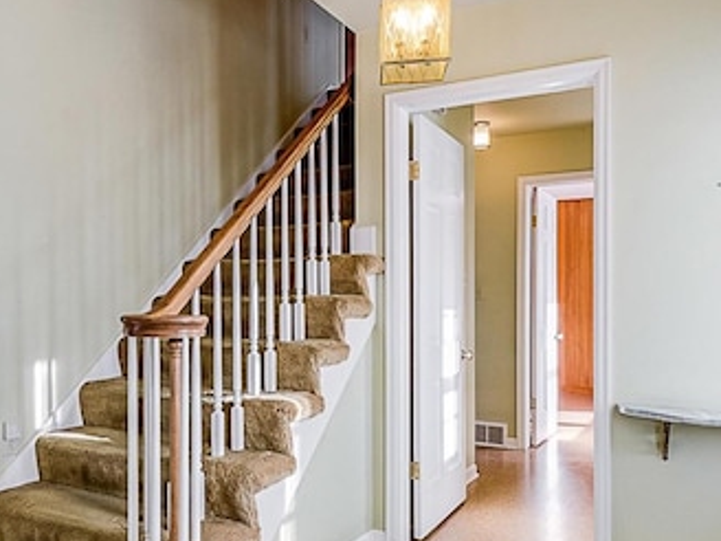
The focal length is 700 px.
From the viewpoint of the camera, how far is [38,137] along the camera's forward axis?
2.86 meters

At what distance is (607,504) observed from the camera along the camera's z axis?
2930mm

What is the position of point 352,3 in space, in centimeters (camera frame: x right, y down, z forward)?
(-6, -119, 326)

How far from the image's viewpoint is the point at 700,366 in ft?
9.30

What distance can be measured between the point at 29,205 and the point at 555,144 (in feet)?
13.8

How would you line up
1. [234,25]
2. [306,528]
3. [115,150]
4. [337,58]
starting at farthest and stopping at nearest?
[337,58]
[234,25]
[115,150]
[306,528]

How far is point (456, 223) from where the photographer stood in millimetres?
4095

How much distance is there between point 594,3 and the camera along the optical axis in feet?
10.1

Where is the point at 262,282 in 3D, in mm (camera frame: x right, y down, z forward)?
(-523, 69, 3616)

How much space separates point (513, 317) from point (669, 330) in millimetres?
2994

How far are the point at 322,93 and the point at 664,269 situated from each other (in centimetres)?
305

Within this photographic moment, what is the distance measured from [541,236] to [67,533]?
189 inches

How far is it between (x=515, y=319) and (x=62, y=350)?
12.7 feet

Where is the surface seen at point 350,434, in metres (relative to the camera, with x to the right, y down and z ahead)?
(-0.06, 0.76, 3.20)

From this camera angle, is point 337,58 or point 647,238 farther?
point 337,58

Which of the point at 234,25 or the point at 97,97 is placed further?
the point at 234,25

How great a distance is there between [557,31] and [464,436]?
235cm

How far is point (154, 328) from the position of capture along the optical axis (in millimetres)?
1962

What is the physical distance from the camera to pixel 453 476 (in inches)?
155

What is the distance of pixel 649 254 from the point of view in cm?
293

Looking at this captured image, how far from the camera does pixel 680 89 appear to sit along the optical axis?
2.92 metres

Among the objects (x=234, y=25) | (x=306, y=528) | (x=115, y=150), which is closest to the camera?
(x=306, y=528)

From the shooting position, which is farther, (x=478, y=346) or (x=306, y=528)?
(x=478, y=346)
